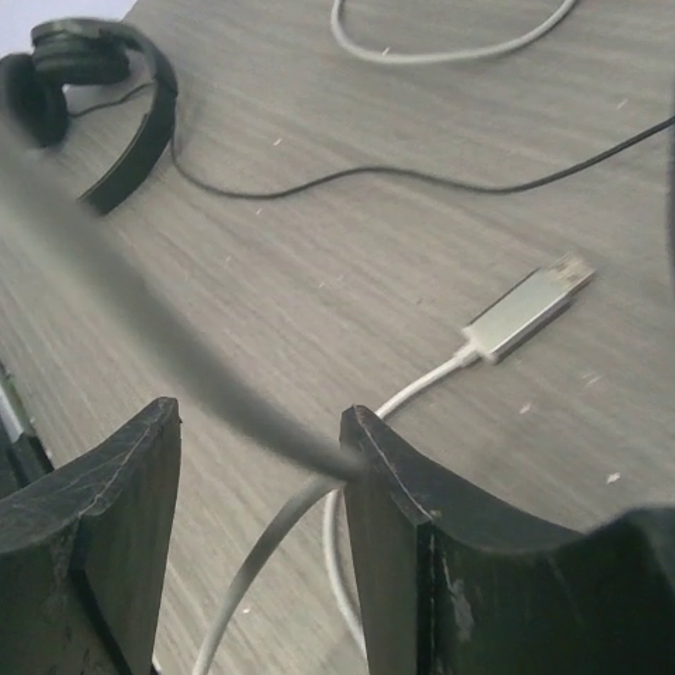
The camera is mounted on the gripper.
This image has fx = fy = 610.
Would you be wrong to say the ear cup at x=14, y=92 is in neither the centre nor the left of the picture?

yes

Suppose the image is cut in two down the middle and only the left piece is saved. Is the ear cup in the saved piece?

yes

